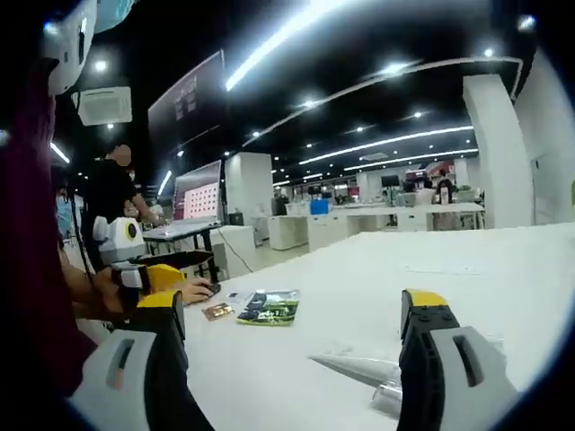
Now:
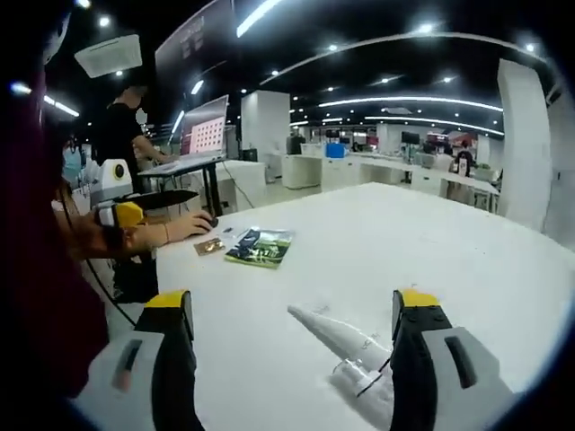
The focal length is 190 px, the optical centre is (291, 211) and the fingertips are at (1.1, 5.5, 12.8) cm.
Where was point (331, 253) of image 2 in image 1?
[338, 304]
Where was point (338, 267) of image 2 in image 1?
[348, 314]
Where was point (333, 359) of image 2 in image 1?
[368, 389]
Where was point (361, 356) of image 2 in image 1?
[392, 378]
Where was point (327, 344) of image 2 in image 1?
[357, 378]
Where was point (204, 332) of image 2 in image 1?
[229, 389]
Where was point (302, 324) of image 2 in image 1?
[329, 368]
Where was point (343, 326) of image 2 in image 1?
[367, 361]
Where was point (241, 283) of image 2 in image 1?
[258, 342]
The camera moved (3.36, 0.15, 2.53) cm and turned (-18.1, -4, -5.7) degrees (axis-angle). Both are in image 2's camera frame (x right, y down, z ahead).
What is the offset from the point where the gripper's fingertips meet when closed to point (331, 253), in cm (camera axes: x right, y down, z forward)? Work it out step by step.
In image 1: (338, 304)
Lens distortion: too large to triangulate
Depth ~ 38.0 cm
Right of the camera ~ 8.2 cm
Down from the camera ~ 8.8 cm
Offset = (right, down, depth) - fingertips = (8.2, 8.8, 38.0) - (1.1, 5.5, 12.8) = (7.1, 3.3, 25.2) cm
If I closed now, would that point be between the fingertips? no
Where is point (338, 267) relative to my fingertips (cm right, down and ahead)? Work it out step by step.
In image 1: (348, 314)
Lens distortion: too large to triangulate
Depth ~ 33.4 cm
Right of the camera ~ 8.7 cm
Down from the camera ~ 10.4 cm
Offset = (right, down, depth) - fingertips = (8.7, 10.4, 33.4) - (1.1, 5.5, 12.8) = (7.6, 4.9, 20.6) cm
If I closed now, would that point be between the fingertips? no
